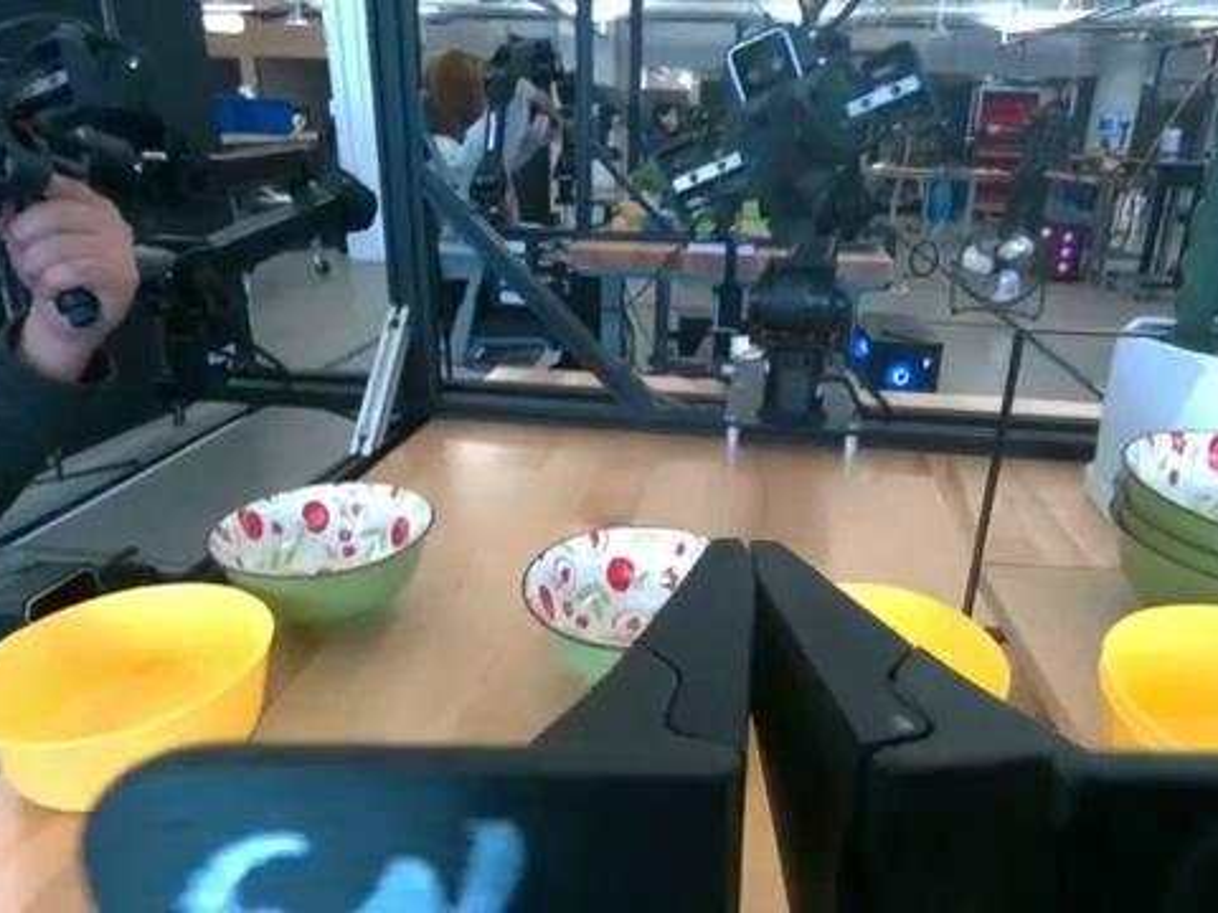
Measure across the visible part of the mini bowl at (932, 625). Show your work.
Physical span ≈ 8.9 cm
Opposite edges: (865, 584), (1009, 674)
Span in pixels = √((1009 − 865)² + (674 − 584)²) = 170 px
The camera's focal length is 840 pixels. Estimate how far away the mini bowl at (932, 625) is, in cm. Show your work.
Depth = focal length × physical span ÷ span in pixels = 840 × 8.9 ÷ 170 = 44.0 cm
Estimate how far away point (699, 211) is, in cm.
57.7
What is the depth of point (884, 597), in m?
0.448
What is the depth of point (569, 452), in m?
0.828
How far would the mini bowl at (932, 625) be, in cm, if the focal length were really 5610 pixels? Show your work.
Depth = focal length × physical span ÷ span in pixels = 5610 × 8.9 ÷ 170 = 293.7 cm
